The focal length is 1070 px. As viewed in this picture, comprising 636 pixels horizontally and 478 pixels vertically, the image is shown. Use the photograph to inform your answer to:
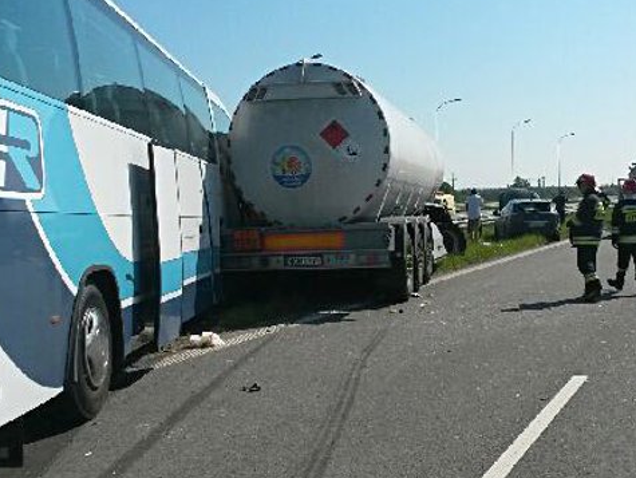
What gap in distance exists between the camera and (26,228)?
619 centimetres

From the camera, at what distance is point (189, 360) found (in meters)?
10.4

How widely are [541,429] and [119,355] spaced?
3264 millimetres

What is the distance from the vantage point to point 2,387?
18.8 ft

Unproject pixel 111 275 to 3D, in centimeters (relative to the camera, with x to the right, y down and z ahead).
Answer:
(-154, 27, 806)

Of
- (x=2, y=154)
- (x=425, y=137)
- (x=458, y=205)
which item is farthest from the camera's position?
(x=458, y=205)

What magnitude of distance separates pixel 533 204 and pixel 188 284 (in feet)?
89.8

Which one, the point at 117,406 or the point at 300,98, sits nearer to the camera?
the point at 117,406

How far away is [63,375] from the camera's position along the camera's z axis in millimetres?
6890

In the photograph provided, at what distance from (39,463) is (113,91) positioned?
11.8ft

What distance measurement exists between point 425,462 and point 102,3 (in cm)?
506

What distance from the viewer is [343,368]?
9615 mm

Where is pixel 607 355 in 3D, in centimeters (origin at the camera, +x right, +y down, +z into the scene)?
(276, 111, 1019)

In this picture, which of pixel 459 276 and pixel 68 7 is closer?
pixel 68 7

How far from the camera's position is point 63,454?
262 inches

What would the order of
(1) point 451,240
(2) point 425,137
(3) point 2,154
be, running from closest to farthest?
(3) point 2,154, (2) point 425,137, (1) point 451,240

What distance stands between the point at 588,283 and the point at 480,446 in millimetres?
9386

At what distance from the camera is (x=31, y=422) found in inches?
298

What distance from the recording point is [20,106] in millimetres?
6295

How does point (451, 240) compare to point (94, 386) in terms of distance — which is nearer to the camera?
point (94, 386)

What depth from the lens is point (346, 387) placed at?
8676 mm

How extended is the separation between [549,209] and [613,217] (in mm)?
20810

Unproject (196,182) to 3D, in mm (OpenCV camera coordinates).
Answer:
(-1383, -638, 12237)
